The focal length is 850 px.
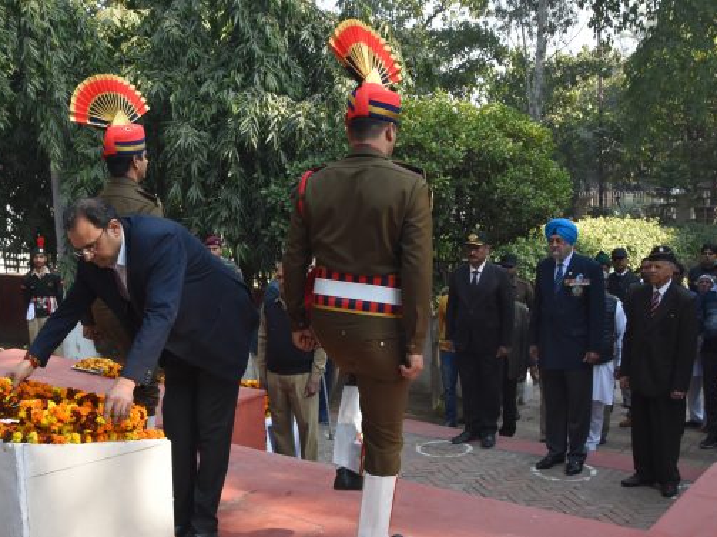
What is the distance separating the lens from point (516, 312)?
855cm

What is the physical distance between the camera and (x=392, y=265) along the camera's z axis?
123 inches

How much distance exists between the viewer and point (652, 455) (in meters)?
6.21

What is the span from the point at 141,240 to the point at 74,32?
36.2 ft

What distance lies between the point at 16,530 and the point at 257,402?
361 centimetres

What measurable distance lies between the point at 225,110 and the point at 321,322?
9073mm

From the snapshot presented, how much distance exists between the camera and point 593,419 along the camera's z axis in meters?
7.50

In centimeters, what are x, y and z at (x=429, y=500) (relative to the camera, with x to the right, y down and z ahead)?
(33, 109, 402)

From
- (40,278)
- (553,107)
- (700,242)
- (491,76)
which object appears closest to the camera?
(40,278)

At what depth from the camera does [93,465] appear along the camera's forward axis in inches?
111

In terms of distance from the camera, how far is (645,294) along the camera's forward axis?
623 centimetres

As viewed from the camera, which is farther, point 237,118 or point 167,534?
point 237,118

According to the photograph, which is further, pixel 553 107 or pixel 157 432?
pixel 553 107

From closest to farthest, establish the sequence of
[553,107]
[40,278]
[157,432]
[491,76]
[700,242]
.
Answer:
1. [157,432]
2. [40,278]
3. [700,242]
4. [491,76]
5. [553,107]

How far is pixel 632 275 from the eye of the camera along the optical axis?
8841mm

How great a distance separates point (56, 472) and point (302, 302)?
111 cm

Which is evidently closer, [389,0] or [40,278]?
[40,278]

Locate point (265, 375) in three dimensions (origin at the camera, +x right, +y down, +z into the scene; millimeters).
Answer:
(-714, 823, 6533)

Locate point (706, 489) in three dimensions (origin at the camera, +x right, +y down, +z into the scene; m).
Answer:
(1.79, 1.14, 4.49)

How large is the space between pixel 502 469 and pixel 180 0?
8029 millimetres

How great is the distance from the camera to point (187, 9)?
11.8 m

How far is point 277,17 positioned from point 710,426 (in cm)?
774

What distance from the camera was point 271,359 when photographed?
6.45 metres
